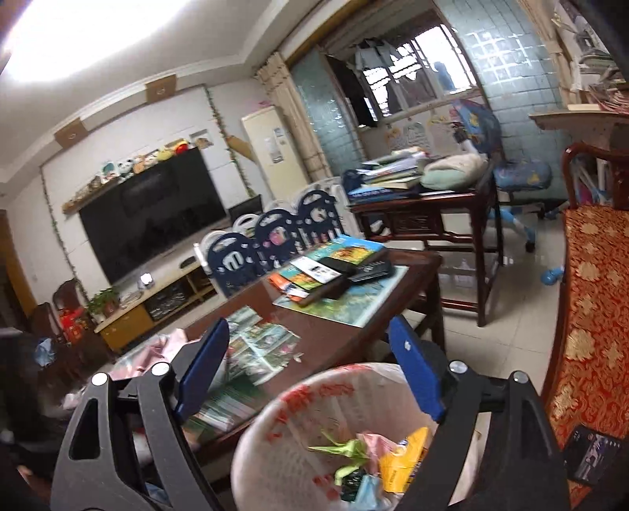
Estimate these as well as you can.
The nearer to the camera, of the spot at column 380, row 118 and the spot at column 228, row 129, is the spot at column 228, row 129.
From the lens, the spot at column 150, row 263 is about 2.33 m away.
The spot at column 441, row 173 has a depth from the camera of 0.64 m.
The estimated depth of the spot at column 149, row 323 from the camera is 1.98 m.
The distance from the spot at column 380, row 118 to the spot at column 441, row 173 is 3.27 m.
